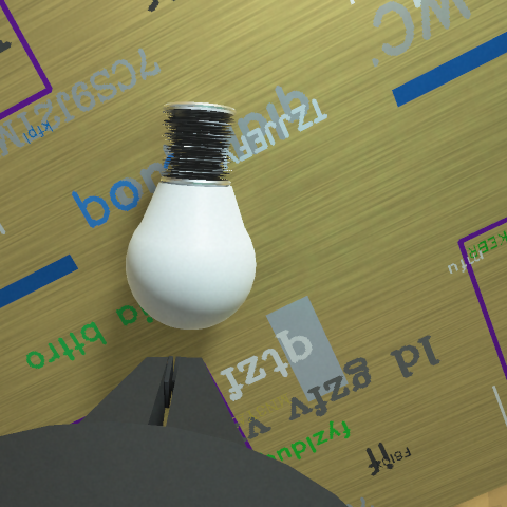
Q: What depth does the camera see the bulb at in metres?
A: It's about 0.130 m away.
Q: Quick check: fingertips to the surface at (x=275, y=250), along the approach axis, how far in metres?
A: Roughly 0.057 m.
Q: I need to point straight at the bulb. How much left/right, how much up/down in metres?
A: The move is 0.005 m to the right and 0.042 m up.
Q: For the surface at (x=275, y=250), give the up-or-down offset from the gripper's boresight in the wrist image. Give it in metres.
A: You need 0.024 m up.
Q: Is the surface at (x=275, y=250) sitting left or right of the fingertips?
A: Going by the photo, right.
